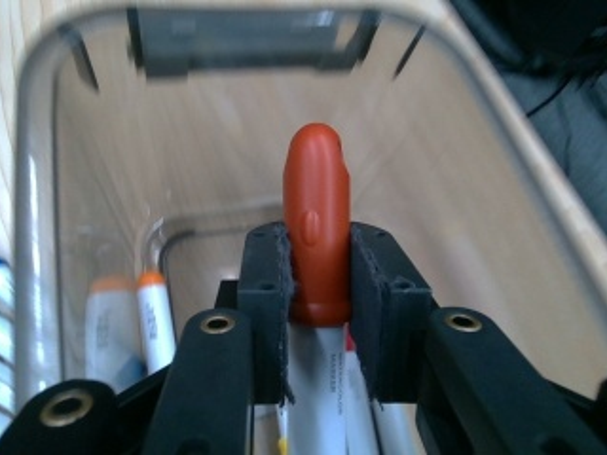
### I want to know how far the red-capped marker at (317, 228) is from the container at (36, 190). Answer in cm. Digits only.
7.3

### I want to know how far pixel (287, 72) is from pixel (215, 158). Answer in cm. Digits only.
10.6

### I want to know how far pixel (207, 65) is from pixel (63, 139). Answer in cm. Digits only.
6.7

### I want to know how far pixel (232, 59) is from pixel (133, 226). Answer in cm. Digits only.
12.2

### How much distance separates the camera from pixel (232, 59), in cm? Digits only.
16.2

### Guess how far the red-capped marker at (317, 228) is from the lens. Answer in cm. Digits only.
10.4

